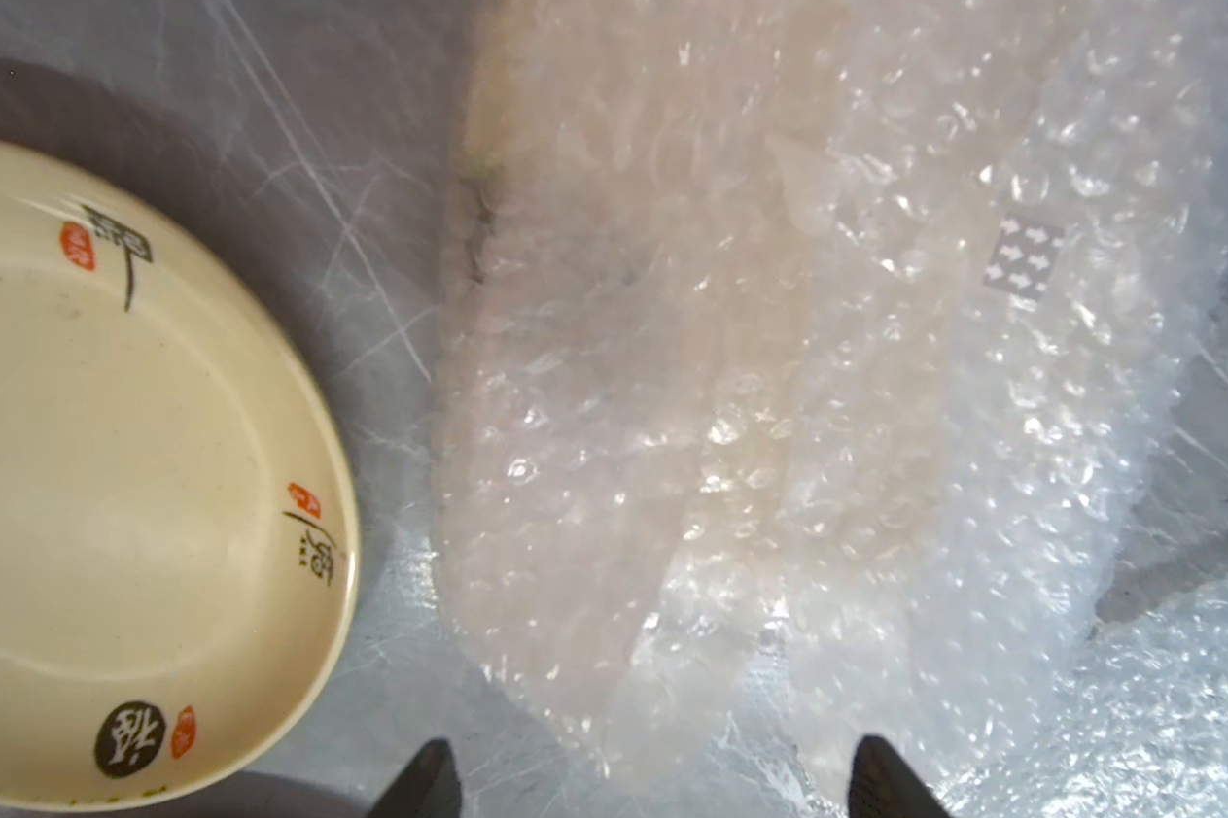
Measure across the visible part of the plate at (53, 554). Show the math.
True size ≈ 14.9 cm
Edge pixels: (52, 160), (52, 808)
Size in pixels = 808 - 160 = 648 px
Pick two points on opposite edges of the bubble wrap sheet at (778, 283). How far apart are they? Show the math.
True size ≈ 18.6 cm
Edge pixels: (445, 253), (1203, 322)
Size in pixels = sqrt((1203 - 445)^2 + (322 - 253)^2) = 761 px
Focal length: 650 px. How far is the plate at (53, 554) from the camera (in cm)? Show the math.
Distance from the camera = focal length * true size / size in pixels = 650 * 14.9 / 648 = 14.9 cm
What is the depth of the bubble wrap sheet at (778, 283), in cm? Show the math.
Distance from the camera = focal length * true size / size in pixels = 650 * 18.6 / 761 = 15.9 cm
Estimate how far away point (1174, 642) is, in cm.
18.9
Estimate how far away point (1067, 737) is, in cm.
19.7
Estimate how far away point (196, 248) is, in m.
0.131
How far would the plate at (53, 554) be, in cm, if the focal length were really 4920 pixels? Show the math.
Distance from the camera = focal length * true size / size in pixels = 4920 * 14.9 / 648 = 113.1 cm
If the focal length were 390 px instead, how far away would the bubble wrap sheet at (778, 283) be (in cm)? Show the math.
Distance from the camera = focal length * true size / size in pixels = 390 * 18.6 / 761 = 9.5 cm
